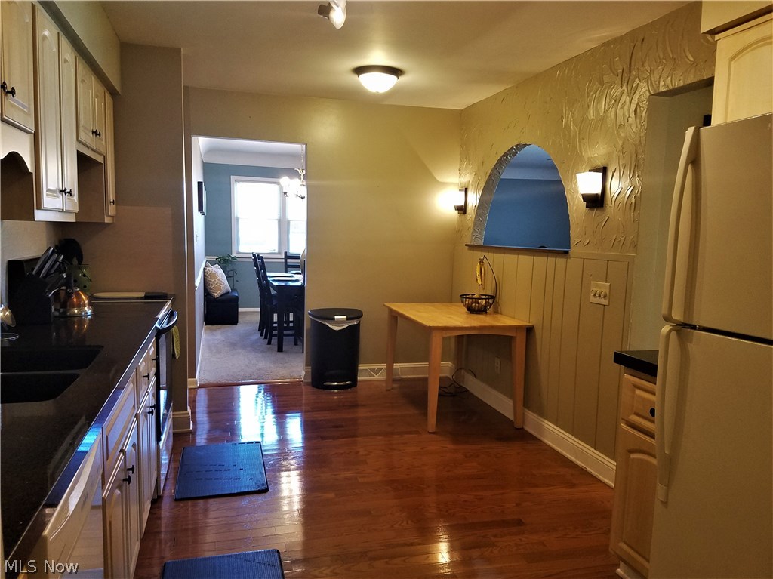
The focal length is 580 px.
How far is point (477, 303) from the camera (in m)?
4.489
